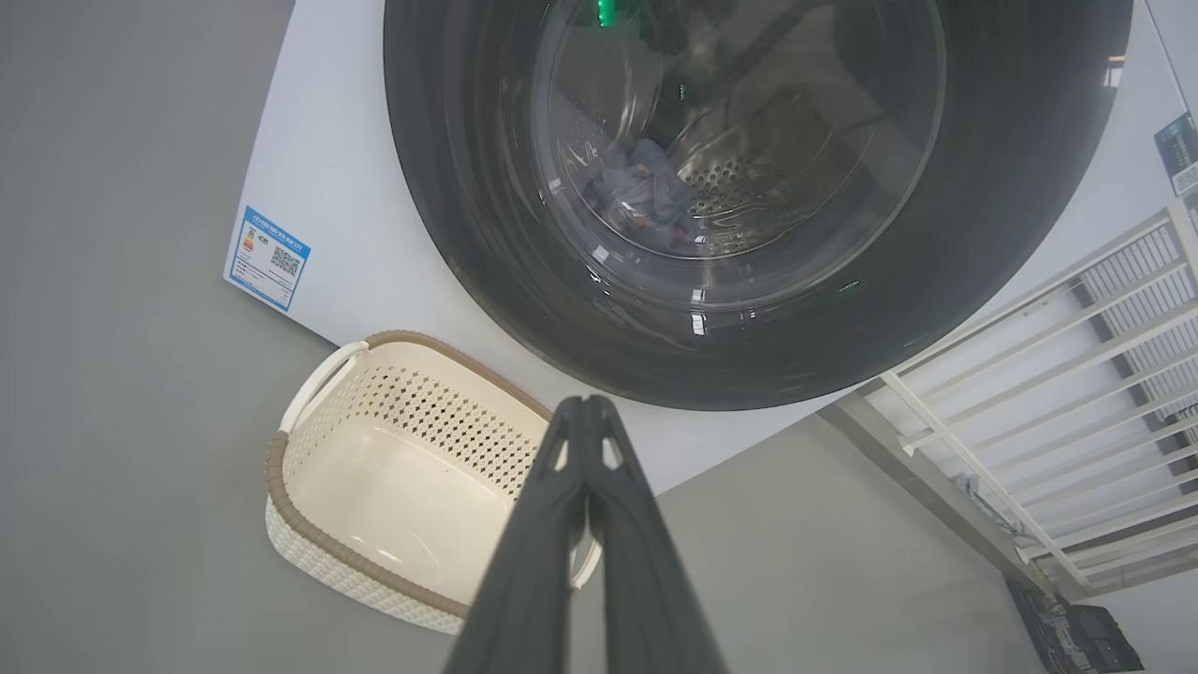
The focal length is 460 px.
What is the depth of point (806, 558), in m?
0.889
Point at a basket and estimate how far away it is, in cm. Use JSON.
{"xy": [405, 443], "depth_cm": 53.7}
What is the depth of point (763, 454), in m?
1.016
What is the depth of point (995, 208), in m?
0.300
